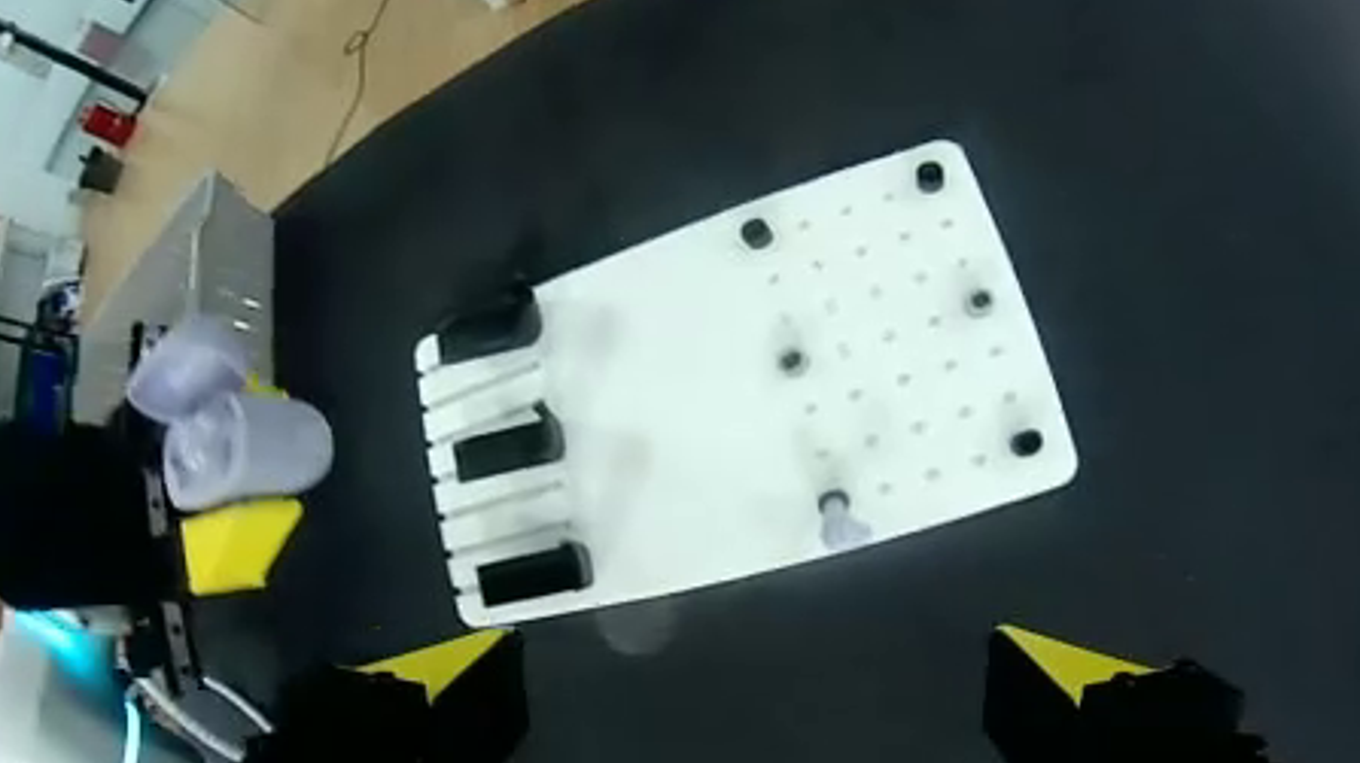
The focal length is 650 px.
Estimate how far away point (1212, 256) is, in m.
0.237
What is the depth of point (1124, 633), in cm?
23.1
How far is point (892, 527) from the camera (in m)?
0.251
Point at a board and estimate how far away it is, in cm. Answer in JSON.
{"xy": [880, 360], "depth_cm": 26.0}
